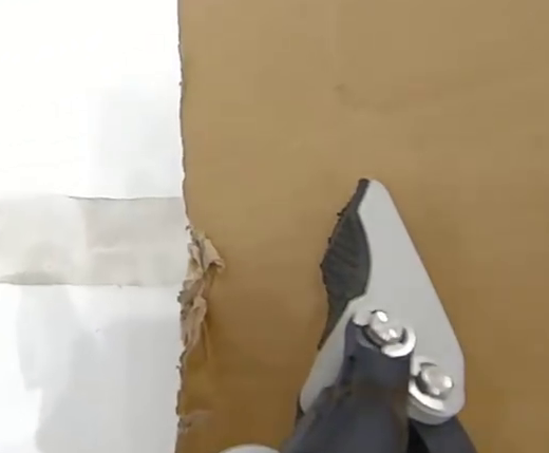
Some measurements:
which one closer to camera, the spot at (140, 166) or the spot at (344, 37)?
spot at (344, 37)
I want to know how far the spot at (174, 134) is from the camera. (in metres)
0.279
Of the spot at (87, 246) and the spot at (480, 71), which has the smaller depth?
spot at (480, 71)
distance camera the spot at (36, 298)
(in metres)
0.230
